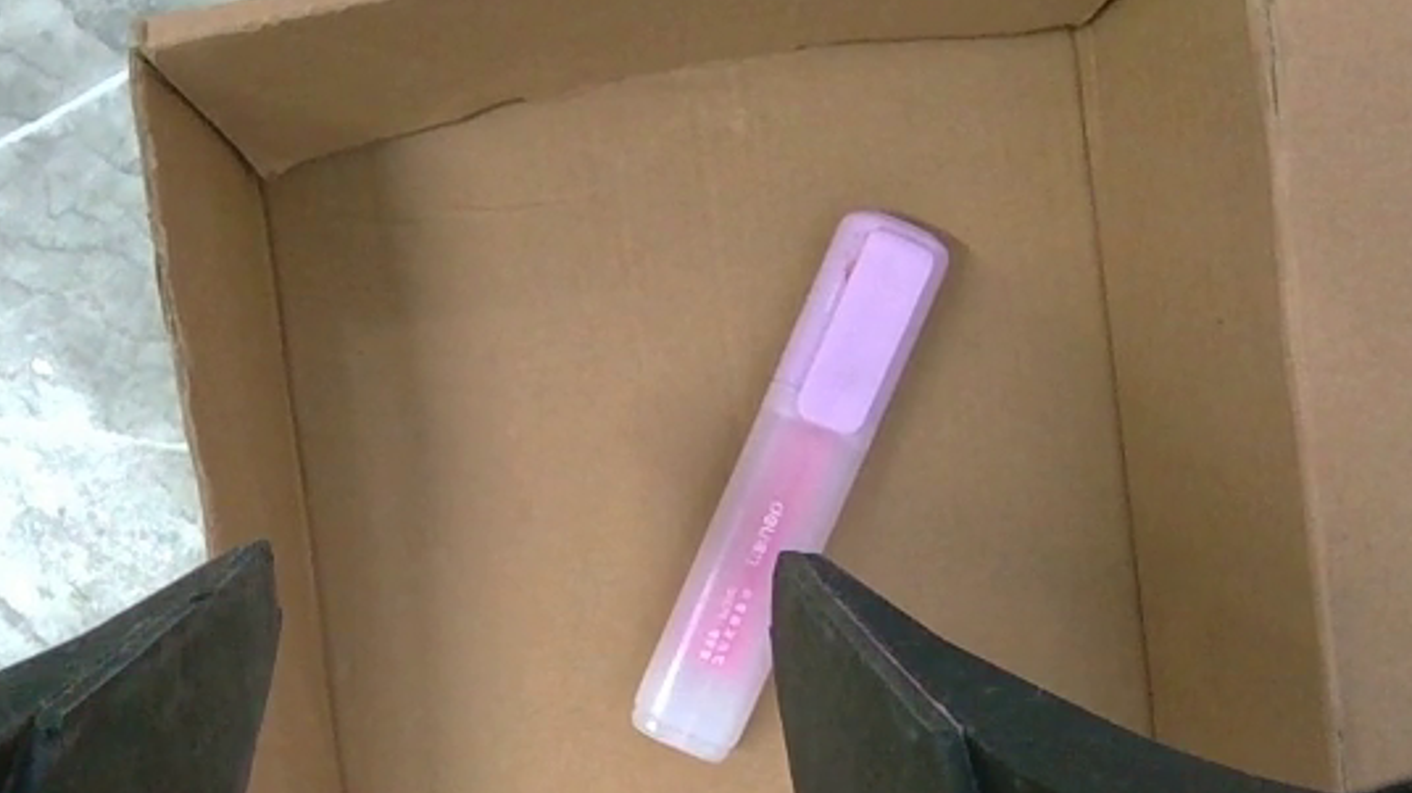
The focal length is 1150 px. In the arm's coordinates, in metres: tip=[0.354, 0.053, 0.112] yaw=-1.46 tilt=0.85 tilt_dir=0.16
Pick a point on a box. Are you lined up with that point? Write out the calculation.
Box: pixel (1265, 480)
Going straight down, the gripper lands at: (572, 513)
Error right in the picture ~ 0.124 m
Error up in the picture ~ 0.010 m
Picture right, in the arm's axes = (cos(yaw), sin(yaw)) = (cos(-1.46), sin(-1.46)) = (0.111, -0.994)
Picture up, in the arm's axes = (-sin(yaw), cos(yaw)) = (0.994, 0.111)
Move = error right * picture right + error up * picture up = 0.124 * (0.111, -0.994) + 0.010 * (0.994, 0.111) = (0.024, -0.122) m
Goal = tip + move = (0.354, 0.053) + (0.024, -0.122) = (0.378, -0.069) m
Distance to move = sqrt(0.024**2 + (-0.122)**2) = 0.124 m
Lined up (within 0.02 m)? 0.124 >= 0.02, so no
